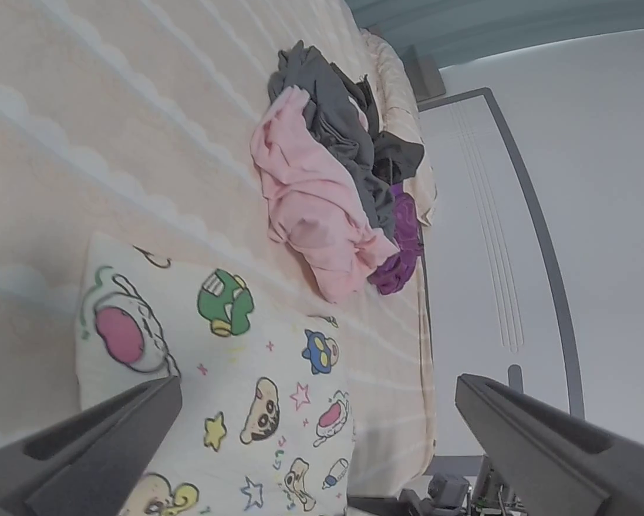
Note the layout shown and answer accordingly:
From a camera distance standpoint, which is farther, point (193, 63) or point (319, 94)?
point (319, 94)

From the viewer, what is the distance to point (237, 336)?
0.20m

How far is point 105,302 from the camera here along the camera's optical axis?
5.48 inches

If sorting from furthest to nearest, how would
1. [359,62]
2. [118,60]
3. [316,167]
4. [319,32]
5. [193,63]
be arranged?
[359,62] → [319,32] → [316,167] → [193,63] → [118,60]

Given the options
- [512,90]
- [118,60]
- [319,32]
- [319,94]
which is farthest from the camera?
[512,90]

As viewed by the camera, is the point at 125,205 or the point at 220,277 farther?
the point at 220,277

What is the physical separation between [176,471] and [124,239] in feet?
0.44

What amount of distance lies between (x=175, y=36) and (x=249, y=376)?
0.28 m

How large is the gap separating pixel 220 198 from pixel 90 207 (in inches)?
4.37

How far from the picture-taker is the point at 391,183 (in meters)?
0.49

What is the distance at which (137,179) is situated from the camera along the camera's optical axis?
17.3cm

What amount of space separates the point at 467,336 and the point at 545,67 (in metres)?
1.33

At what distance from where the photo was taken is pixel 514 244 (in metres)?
0.89

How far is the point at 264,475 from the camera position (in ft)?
0.62

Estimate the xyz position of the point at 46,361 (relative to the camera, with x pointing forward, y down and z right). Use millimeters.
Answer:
(114, 53, -134)

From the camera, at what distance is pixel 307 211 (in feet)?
0.94

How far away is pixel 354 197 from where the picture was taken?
0.33 metres

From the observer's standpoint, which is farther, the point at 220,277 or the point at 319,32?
the point at 319,32

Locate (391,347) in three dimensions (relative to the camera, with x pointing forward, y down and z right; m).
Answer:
(0.619, 0.186, 0.144)

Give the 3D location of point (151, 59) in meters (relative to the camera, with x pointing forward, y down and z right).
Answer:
(0.183, -0.149, -0.130)

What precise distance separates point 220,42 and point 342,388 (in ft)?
1.23

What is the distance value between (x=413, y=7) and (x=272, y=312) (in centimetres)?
159.5

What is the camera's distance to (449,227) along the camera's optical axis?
1.03 metres
